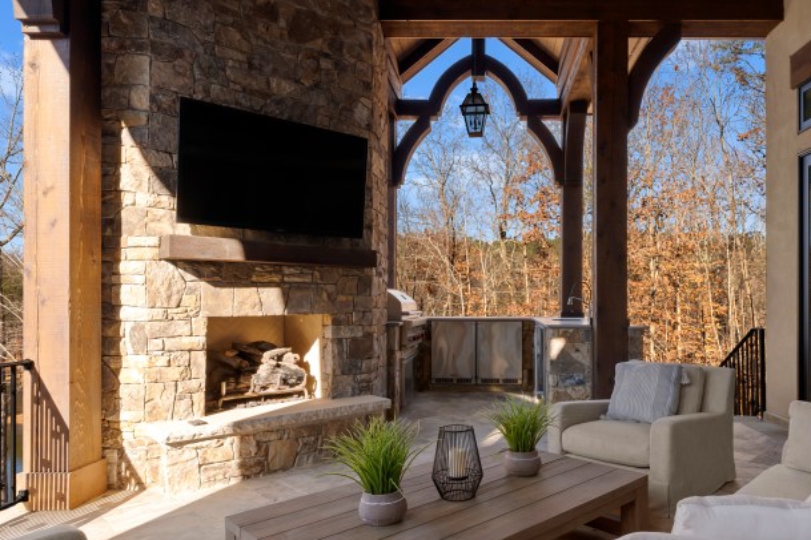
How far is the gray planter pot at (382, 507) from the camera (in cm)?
211.5
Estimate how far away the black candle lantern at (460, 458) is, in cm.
235.7
